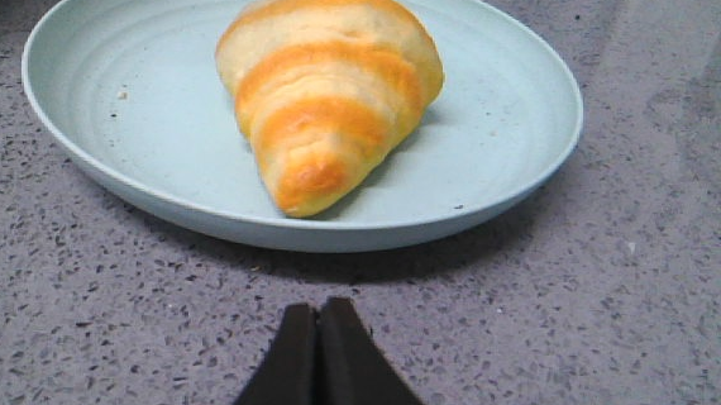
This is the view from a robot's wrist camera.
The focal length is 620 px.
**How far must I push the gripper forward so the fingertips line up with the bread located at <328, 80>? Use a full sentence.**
The along-axis distance from the fingertips to the bread located at <328, 80> works out to 104 millimeters.

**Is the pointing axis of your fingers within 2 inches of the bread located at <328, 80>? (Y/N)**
Y

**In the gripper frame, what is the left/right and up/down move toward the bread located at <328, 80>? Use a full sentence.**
It's 3 millimeters right and 30 millimeters up in the gripper's frame.

